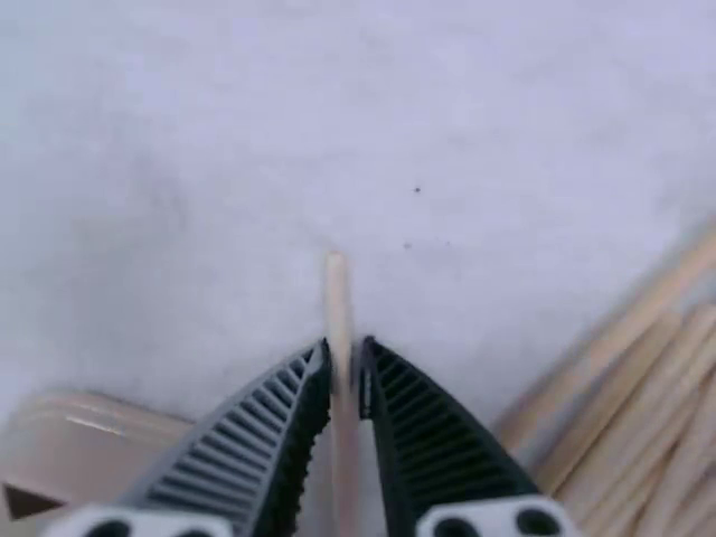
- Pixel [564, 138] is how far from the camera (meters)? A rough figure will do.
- 0.11 meters.
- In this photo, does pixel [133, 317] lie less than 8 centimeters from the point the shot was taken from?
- No.
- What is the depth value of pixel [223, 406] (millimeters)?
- 104 millimeters.
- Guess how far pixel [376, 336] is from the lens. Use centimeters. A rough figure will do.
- 13 centimeters.
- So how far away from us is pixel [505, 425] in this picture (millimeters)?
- 140 millimeters.
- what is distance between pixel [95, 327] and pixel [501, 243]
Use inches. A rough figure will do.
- 4 inches.
